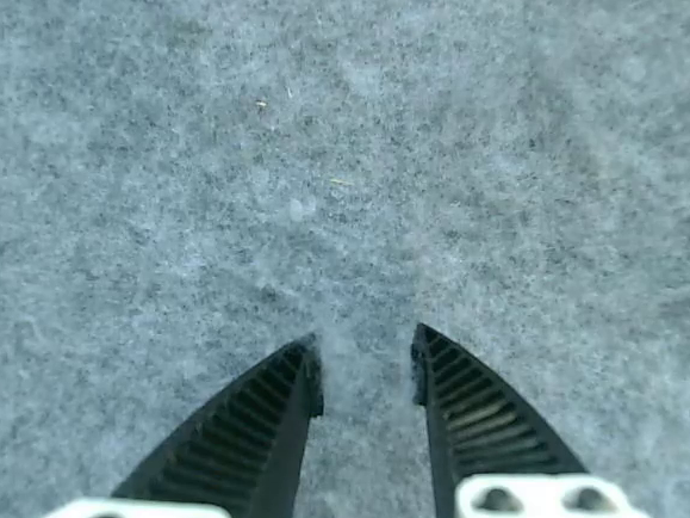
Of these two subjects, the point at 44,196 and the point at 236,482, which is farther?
the point at 44,196

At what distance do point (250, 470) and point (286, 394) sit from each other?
0.024 meters

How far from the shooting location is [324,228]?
0.132 meters

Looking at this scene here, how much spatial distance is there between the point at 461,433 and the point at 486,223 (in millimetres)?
59

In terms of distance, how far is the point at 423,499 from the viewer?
0.416 ft

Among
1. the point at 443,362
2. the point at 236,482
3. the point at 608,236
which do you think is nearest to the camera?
the point at 236,482

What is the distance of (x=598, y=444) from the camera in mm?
125

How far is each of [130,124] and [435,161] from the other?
0.252ft

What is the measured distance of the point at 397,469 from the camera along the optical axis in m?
0.128

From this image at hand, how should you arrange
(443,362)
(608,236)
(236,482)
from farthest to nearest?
1. (608,236)
2. (443,362)
3. (236,482)

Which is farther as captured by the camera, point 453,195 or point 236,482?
point 453,195

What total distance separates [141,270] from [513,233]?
92 mm

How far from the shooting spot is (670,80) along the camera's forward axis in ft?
0.426

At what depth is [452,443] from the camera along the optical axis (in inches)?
3.35

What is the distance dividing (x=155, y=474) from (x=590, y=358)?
0.098m

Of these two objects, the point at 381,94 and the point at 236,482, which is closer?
the point at 236,482

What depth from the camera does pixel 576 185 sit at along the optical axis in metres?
0.130

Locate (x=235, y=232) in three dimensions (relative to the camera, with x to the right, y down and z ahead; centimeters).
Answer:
(-2.7, -0.7, 13.4)

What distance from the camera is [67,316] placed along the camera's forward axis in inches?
5.31

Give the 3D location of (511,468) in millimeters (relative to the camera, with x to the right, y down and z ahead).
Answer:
(25, 31, 79)

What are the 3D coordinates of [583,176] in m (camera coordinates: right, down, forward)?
(0.058, -0.020, 0.130)

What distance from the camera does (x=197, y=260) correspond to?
13.4cm
